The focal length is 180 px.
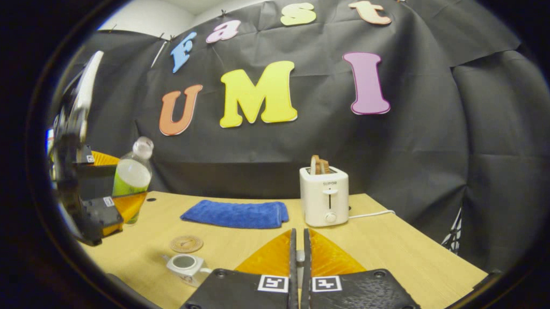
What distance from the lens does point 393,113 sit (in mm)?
576

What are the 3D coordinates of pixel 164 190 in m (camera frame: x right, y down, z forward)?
(-0.718, 0.238, 0.954)

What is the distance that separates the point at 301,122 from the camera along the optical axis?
0.695 metres

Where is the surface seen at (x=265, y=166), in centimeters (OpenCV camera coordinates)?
(-4.0, 5.4, 75.3)

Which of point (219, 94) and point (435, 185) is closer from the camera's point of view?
point (435, 185)

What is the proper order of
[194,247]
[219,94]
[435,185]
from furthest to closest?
[219,94] > [435,185] > [194,247]

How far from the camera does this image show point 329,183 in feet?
1.414

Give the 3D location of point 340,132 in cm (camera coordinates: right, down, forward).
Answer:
(25.3, -10.3, 65.2)

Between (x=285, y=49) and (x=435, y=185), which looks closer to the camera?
(x=435, y=185)

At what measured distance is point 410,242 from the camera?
270 millimetres

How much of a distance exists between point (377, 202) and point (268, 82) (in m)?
0.730

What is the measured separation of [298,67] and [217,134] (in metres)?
0.503

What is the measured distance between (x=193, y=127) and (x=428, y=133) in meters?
1.083

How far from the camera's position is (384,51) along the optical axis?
54.5 cm

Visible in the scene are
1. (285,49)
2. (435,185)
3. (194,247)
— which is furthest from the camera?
(285,49)

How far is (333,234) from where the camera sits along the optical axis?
396 millimetres

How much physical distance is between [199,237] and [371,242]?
17.74 inches

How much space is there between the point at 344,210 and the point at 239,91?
0.710 m

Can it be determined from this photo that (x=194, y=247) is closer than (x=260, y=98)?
Yes

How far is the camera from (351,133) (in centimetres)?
64.2

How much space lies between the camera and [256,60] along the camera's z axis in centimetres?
75.1

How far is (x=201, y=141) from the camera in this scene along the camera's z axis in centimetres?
84.1

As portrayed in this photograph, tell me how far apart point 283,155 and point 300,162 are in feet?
0.251
